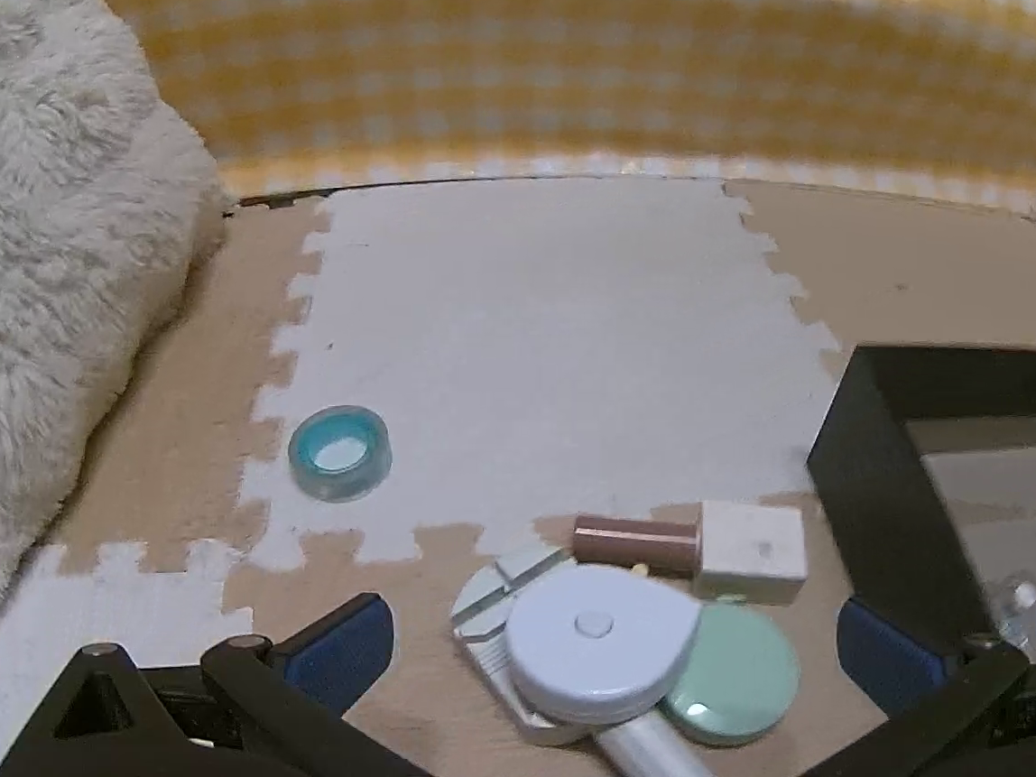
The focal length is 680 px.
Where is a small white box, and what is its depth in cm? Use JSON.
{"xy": [753, 548], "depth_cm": 23.4}
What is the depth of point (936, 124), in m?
0.445
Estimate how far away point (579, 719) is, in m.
0.178
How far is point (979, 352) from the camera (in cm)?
25.0
